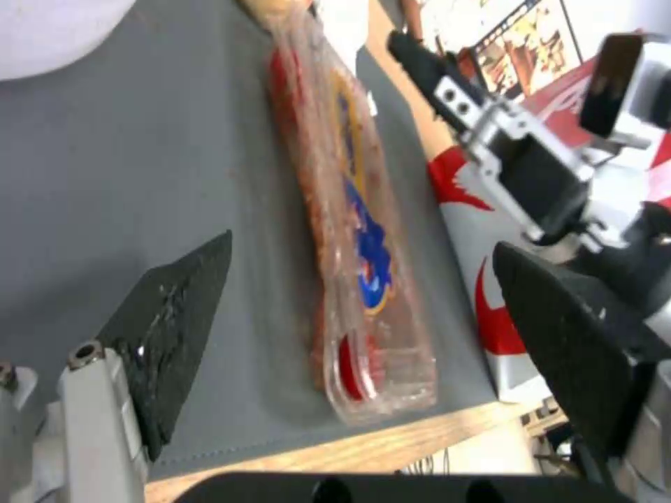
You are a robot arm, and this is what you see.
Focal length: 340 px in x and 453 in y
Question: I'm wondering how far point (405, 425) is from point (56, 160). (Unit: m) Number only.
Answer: 0.23

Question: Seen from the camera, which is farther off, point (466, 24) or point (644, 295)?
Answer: point (466, 24)

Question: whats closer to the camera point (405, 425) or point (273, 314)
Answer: point (273, 314)

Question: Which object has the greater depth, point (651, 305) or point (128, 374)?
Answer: point (651, 305)

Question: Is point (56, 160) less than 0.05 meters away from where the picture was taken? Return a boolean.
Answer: false

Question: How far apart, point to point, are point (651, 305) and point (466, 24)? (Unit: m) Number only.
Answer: 2.27

